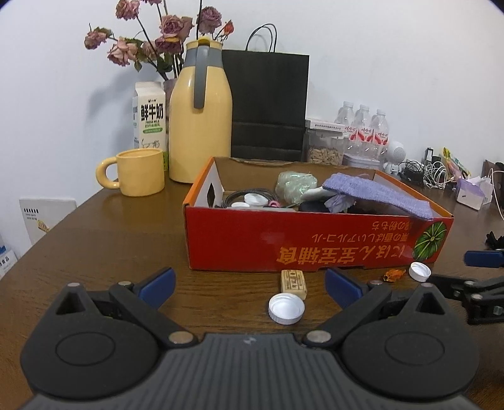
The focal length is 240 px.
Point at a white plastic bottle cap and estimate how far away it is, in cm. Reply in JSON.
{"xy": [287, 308], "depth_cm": 17.9}
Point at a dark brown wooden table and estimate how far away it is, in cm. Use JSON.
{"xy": [104, 240], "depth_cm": 26.5}
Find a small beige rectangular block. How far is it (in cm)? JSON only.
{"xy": [294, 283], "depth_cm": 20.5}
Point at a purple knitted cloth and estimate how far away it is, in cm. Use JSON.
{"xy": [380, 194], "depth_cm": 24.9}
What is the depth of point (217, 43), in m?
0.402
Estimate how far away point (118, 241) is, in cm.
26.7
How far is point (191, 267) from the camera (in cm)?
22.9
